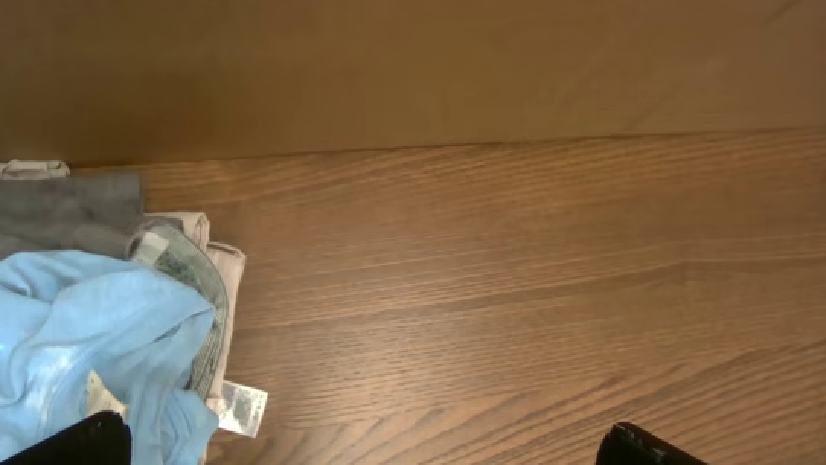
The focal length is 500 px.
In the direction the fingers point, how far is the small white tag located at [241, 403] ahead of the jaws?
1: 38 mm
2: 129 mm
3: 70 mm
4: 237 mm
4: 237 mm
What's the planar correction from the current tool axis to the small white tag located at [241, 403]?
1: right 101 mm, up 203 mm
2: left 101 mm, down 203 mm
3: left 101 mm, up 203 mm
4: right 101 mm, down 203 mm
2: left 101 mm, down 203 mm
